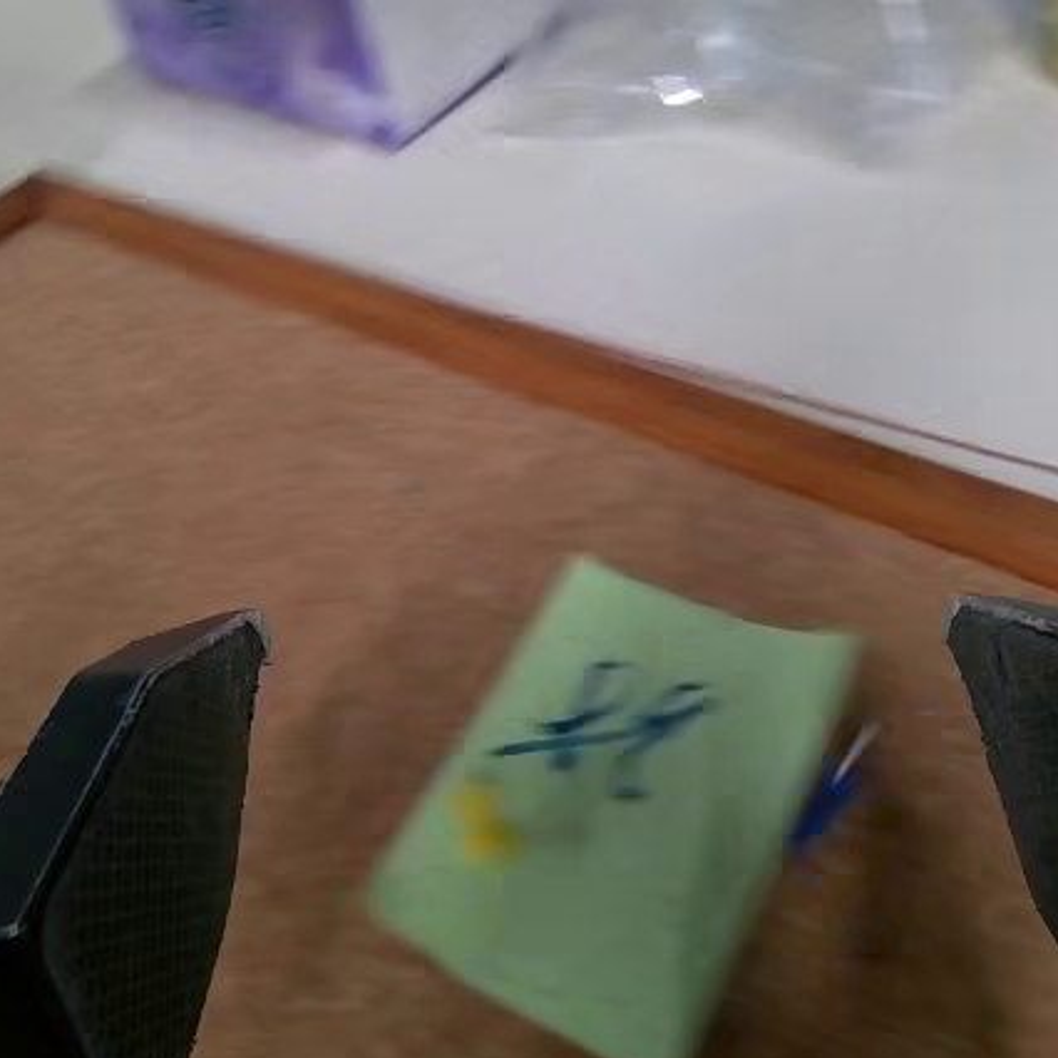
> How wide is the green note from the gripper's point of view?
5.2 cm.
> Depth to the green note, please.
14.3 cm.
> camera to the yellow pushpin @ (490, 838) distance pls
14.7 cm.
